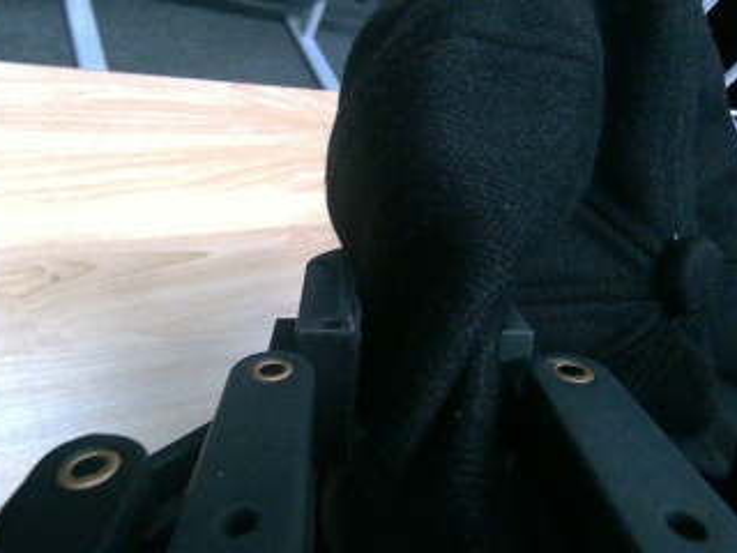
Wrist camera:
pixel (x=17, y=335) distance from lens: 10.0 inches
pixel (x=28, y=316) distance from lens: 10.3 inches
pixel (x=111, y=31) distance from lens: 55.5 inches
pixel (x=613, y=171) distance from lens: 5.2 inches
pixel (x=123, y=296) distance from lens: 11.5 inches
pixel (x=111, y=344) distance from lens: 10.7 inches
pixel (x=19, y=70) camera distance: 14.2 inches
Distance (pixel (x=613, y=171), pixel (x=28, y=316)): 11.2 inches
